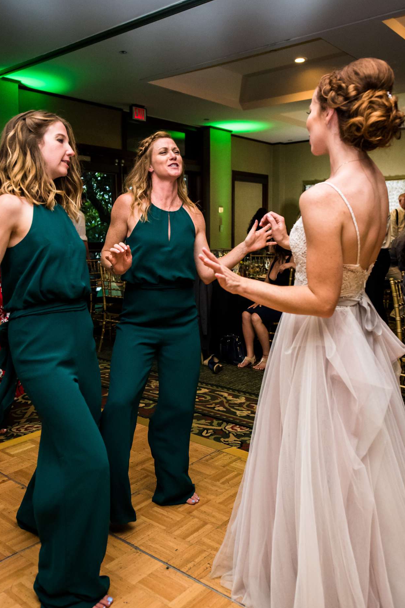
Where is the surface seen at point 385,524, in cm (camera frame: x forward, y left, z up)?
(159, -52, -63)

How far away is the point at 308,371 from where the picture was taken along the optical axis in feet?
5.45

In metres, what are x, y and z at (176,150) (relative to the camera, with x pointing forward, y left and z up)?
(2.52, 0.12, 0.72)

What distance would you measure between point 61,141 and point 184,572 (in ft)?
5.40

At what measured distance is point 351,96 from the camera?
1488 mm

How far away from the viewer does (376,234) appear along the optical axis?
63.6 inches

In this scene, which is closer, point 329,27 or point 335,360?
point 335,360

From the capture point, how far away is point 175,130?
427 inches

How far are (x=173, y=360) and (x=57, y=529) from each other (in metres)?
0.86

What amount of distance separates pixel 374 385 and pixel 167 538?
1.19 metres

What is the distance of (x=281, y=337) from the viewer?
1781 millimetres

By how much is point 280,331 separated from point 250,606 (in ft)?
2.98

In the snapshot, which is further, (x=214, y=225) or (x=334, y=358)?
(x=214, y=225)

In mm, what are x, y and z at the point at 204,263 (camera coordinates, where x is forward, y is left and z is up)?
(1690, -7, 127)

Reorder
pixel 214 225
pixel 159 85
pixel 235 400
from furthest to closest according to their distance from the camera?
1. pixel 214 225
2. pixel 159 85
3. pixel 235 400

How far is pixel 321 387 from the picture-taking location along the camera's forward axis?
1.64 metres

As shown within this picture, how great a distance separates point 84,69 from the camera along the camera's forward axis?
6.98 m

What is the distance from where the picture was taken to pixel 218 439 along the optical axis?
336cm

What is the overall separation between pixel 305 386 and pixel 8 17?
17.4 feet

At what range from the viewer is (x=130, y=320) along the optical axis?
7.86 ft

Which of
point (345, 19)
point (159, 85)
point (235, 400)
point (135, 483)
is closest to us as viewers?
point (135, 483)

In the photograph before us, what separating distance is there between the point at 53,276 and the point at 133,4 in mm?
4263

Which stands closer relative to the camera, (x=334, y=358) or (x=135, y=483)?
(x=334, y=358)
